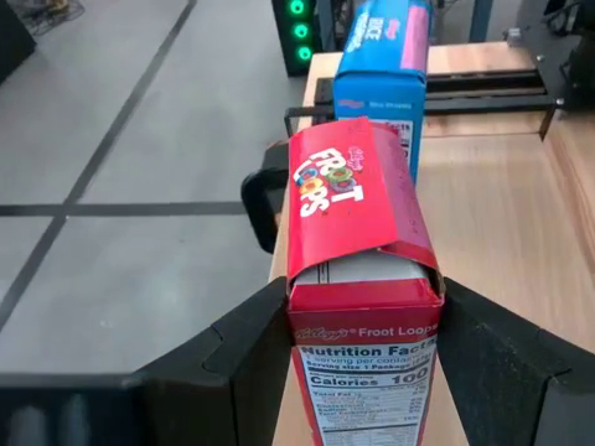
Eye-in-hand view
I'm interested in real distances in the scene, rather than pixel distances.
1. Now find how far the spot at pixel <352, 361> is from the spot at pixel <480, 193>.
0.21 meters.
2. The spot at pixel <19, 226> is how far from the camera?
1.86 meters.
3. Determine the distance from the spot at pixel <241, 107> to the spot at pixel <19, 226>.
1.15 meters.
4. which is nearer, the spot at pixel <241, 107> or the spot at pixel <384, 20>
The spot at pixel <384, 20>.
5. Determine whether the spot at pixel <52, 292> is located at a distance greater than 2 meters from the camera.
No.
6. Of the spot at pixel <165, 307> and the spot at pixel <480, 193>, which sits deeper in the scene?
The spot at pixel <165, 307>.
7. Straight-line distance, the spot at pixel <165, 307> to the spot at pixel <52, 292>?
0.48 meters.
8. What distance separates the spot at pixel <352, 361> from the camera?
0.10 meters.
